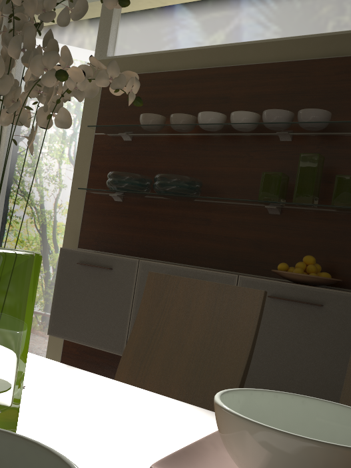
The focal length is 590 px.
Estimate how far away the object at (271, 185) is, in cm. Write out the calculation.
Endpoints: (259, 186), (287, 186)
True size ≈ 14.6 cm
Size in the image = 287 - 259 = 28 px
Depth = focal length * true size / size in the image = 590 * 14.6 / 28 = 307.6 cm
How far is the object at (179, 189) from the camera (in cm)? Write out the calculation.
Endpoints: (153, 186), (200, 189)
True size ≈ 28.1 cm
Size in the image = sqrt((200 - 153)^2 + (189 - 186)^2) = 47 px
Depth = focal length * true size / size in the image = 590 * 28.1 / 47 = 352.7 cm
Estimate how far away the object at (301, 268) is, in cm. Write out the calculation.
Endpoints: (277, 267), (331, 275)
True size ≈ 27.3 cm
Size in the image = sqrt((331 - 277)^2 + (275 - 267)^2) = 55 px
Depth = focal length * true size / size in the image = 590 * 27.3 / 55 = 292.9 cm
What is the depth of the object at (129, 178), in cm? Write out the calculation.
Endpoints: (107, 175), (150, 180)
True size ≈ 27.4 cm
Size in the image = sqrt((150 - 107)^2 + (180 - 175)^2) = 43 px
Depth = focal length * true size / size in the image = 590 * 27.4 / 43 = 376.0 cm
